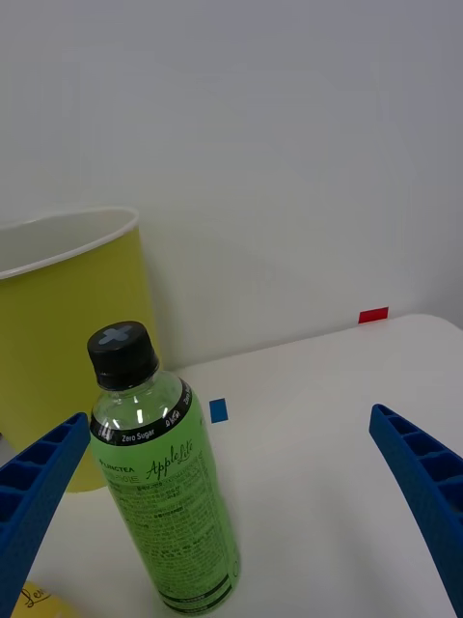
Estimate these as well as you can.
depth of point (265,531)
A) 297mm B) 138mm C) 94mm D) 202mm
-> A)
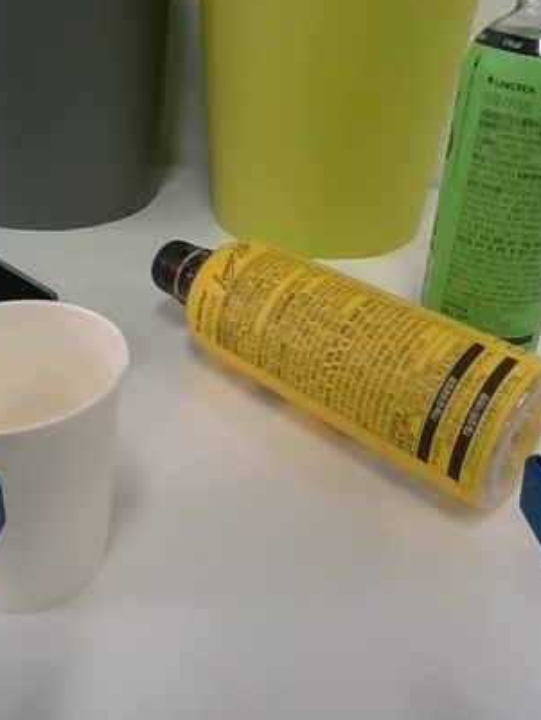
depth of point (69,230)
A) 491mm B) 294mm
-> A)
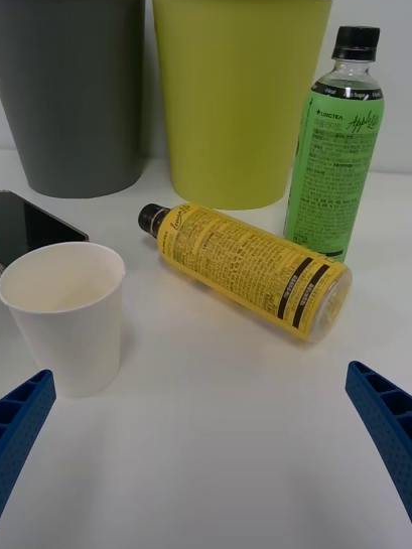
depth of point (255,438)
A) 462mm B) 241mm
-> B)
